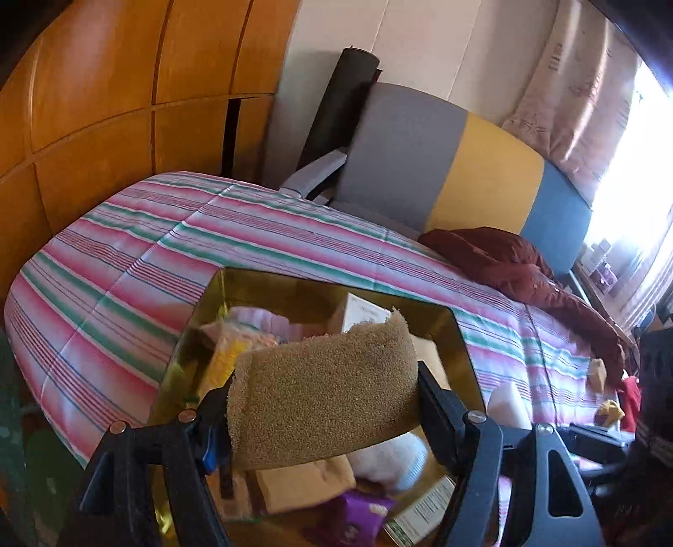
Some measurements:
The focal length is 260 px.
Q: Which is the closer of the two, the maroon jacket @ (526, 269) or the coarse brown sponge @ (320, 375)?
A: the coarse brown sponge
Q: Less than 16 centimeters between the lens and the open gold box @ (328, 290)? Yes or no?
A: no
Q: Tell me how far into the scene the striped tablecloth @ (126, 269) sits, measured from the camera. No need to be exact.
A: approx. 27 centimeters
